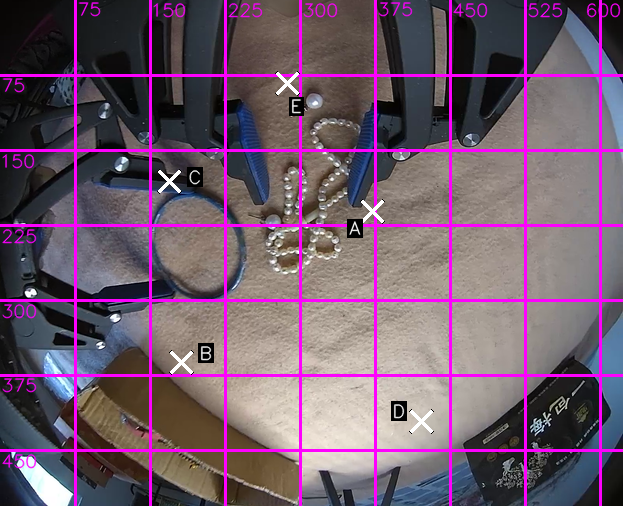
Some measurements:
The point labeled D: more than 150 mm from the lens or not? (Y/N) Y.
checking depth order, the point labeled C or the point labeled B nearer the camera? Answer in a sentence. Of the point labeled B and the point labeled C, the one nearer the lens is the point labeled C.
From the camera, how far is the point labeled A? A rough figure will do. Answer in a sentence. The camera is separated from the point labeled A by 127 mm.
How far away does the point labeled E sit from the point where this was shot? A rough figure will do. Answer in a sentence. The camera sees the point labeled E at a depth of 105 mm.
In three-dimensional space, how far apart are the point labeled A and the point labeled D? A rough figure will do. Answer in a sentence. The distance from the point labeled A to the point labeled D is 229 mm.
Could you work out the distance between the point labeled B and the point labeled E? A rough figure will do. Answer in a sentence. The distance separating the point labeled B and the point labeled E is roughly 217 mm.
